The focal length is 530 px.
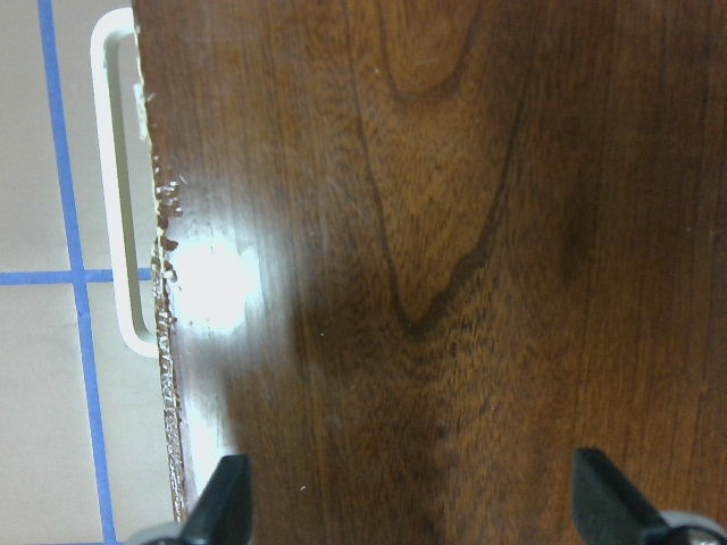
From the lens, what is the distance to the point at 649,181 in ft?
0.685

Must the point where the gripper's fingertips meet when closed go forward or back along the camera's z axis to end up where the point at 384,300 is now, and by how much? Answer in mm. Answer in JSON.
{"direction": "forward", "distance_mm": 51}

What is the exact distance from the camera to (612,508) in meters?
0.120

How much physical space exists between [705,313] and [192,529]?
0.695 ft

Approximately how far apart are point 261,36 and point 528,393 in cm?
17.6

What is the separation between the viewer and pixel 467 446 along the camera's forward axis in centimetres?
22.4

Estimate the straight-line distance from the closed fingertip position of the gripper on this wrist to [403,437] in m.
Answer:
0.062

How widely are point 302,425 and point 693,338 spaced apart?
0.167 metres

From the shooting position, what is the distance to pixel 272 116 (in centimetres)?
19.8

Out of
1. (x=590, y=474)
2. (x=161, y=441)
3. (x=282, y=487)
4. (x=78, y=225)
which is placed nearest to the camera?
(x=590, y=474)

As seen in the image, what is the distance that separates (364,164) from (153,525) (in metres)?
0.397

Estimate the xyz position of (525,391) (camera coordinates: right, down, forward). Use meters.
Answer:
(0.067, 0.049, 0.221)

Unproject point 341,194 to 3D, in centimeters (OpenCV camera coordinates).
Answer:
(-1.0, -3.1, 20.4)

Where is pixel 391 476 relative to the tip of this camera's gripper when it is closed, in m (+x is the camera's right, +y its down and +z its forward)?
(-0.002, 0.028, 0.064)

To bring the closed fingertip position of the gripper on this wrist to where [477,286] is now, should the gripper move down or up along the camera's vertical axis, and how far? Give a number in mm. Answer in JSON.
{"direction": "up", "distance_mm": 53}

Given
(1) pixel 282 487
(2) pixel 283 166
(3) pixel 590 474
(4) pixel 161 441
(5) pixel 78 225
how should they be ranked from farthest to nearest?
(4) pixel 161 441 > (5) pixel 78 225 > (1) pixel 282 487 > (2) pixel 283 166 > (3) pixel 590 474

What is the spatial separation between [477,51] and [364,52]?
0.140ft

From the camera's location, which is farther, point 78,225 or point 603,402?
point 78,225

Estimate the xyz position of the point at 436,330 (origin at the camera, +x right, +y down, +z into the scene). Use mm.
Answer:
(29, 23, 215)

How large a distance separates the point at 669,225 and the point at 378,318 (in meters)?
0.123

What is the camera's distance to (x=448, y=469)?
22.5 cm

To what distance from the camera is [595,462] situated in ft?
0.439

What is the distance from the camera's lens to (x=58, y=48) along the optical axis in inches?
15.26

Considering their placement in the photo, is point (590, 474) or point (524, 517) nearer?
point (590, 474)

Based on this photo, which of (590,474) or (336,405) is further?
(336,405)

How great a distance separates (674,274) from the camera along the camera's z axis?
0.707 feet

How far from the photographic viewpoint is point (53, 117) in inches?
15.50
